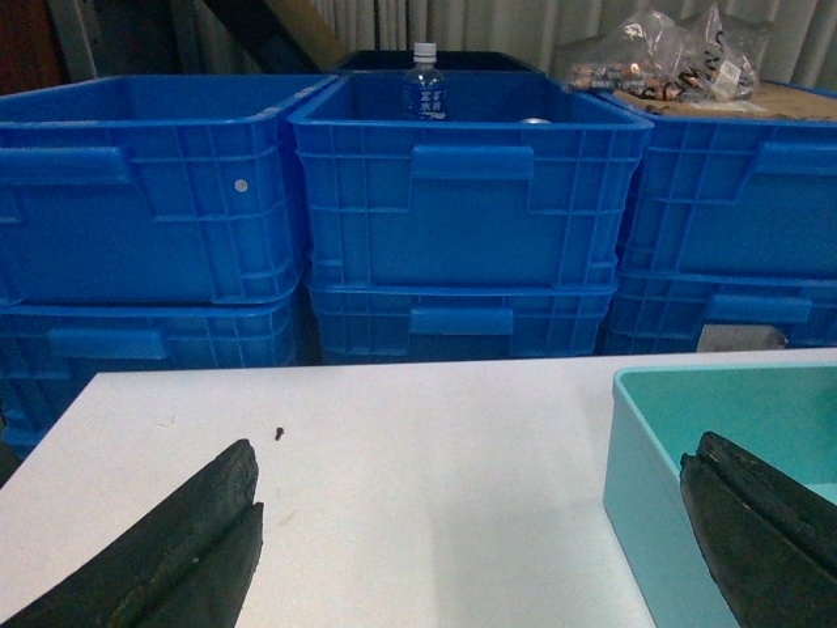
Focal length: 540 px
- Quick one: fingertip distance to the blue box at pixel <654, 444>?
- About 193mm.
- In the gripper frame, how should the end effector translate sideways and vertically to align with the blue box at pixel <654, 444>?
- Right: 103mm, down: 111mm.
